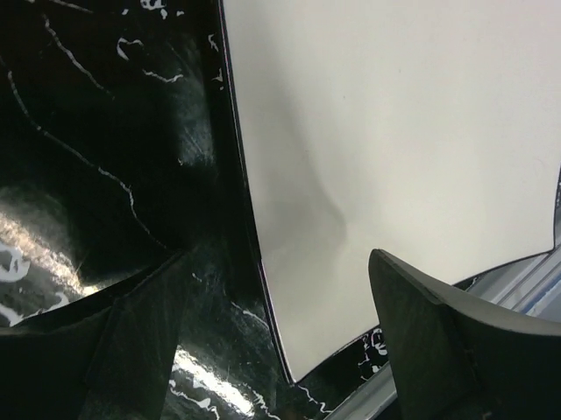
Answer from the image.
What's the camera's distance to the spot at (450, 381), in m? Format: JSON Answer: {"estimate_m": 0.078}
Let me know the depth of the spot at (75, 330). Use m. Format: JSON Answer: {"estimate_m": 0.066}
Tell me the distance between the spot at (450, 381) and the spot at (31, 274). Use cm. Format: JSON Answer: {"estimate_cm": 14.3}
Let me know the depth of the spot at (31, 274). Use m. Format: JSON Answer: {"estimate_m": 0.128}
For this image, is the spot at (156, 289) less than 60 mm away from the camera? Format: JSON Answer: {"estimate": false}
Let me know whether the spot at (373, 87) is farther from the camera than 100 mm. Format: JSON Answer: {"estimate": true}
